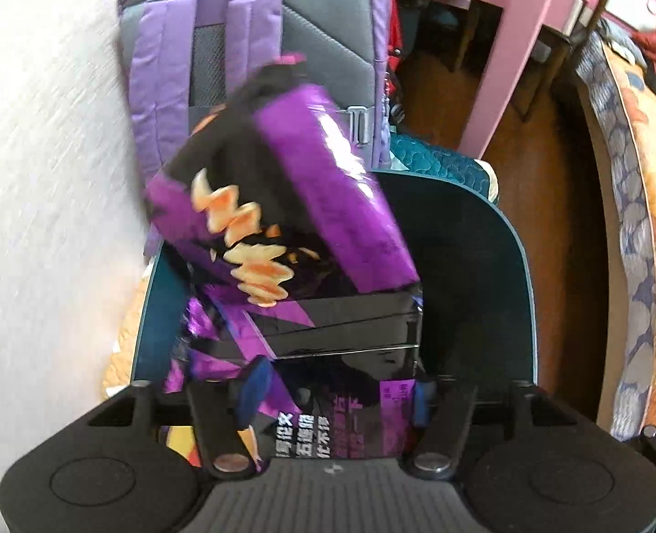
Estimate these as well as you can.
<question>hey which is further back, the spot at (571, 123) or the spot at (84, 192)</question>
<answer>The spot at (571, 123), by depth.</answer>
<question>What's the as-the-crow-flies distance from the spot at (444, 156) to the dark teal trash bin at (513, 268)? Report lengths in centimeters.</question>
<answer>Close to 42.3 centimeters.</answer>
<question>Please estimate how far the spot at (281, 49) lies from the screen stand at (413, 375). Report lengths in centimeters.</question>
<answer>I don't see the screen stand anywhere in the frame.</answer>
